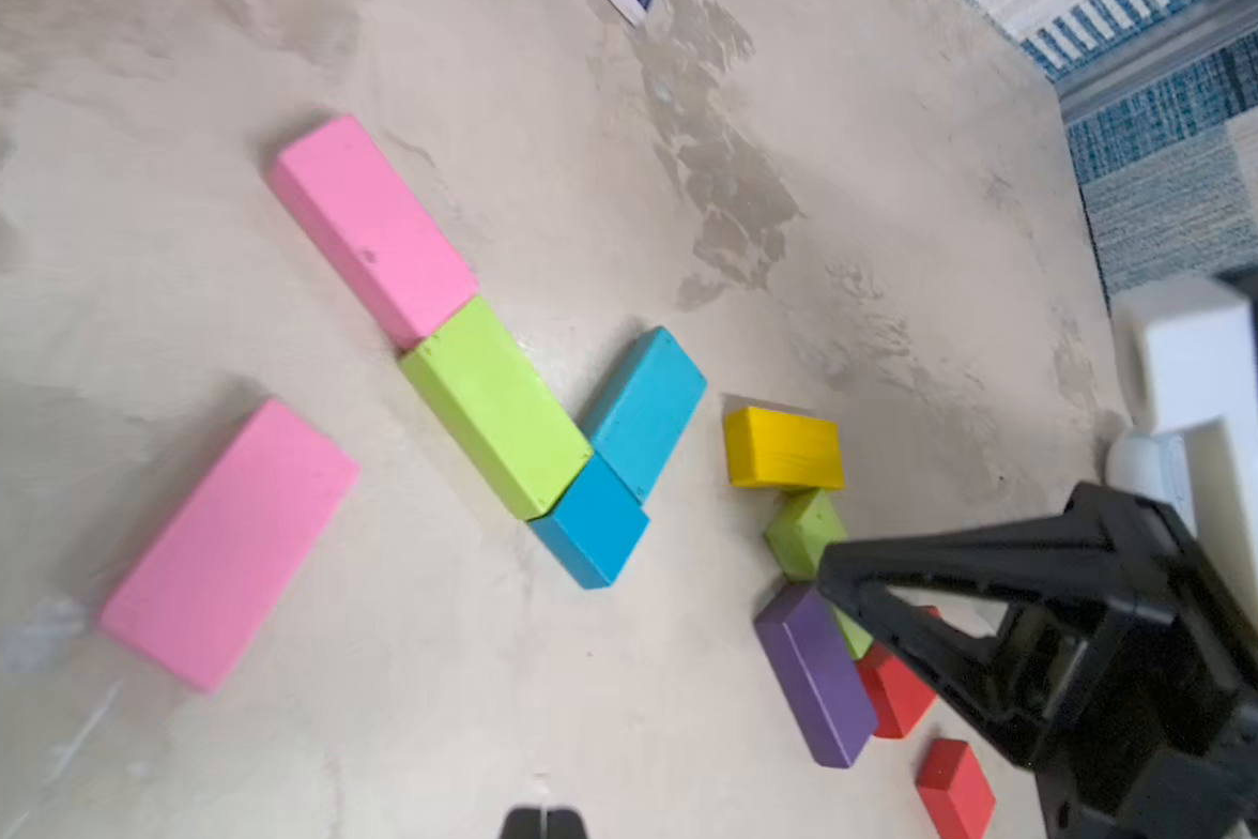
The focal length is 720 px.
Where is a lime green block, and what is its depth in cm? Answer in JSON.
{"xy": [468, 367], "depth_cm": 20.7}
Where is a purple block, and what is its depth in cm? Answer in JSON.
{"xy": [802, 639], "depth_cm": 26.7}
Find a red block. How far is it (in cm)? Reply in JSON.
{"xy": [952, 782], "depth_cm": 30.6}
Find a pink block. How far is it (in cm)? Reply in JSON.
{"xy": [189, 608], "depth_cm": 15.3}
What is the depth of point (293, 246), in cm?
19.9
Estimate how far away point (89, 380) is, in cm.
16.4
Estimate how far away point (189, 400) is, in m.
0.175
